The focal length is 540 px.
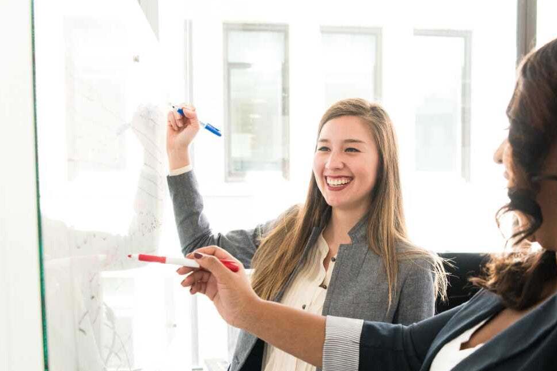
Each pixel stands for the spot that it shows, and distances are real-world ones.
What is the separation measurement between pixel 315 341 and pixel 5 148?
77 cm

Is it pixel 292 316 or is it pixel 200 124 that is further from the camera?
pixel 200 124

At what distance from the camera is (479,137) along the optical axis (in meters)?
3.04

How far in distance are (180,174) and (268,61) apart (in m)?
1.35

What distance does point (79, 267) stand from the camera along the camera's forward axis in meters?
0.64

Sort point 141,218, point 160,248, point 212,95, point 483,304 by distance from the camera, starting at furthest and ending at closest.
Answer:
point 212,95 > point 160,248 > point 141,218 > point 483,304

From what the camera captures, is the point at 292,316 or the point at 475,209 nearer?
the point at 292,316

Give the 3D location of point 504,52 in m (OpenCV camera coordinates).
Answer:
(1.25, -0.73, 3.01)

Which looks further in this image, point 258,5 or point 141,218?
point 258,5

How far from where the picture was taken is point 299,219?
1.63 m

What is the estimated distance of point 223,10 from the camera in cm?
269

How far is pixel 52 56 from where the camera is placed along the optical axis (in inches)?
22.2

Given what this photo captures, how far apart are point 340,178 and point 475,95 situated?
6.01 ft

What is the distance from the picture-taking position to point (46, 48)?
0.55 metres

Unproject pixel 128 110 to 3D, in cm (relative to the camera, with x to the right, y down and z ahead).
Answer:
(-27, -14, 99)

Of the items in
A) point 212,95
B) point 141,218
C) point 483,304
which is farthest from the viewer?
point 212,95

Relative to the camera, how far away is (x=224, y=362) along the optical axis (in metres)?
2.09

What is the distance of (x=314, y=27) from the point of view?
277cm

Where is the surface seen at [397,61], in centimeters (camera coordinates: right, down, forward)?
(63, -65, 288)

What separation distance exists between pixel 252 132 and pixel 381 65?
0.78 m

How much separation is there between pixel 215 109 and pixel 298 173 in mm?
516

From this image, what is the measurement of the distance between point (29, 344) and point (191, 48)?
2326 mm

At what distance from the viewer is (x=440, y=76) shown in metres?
2.95
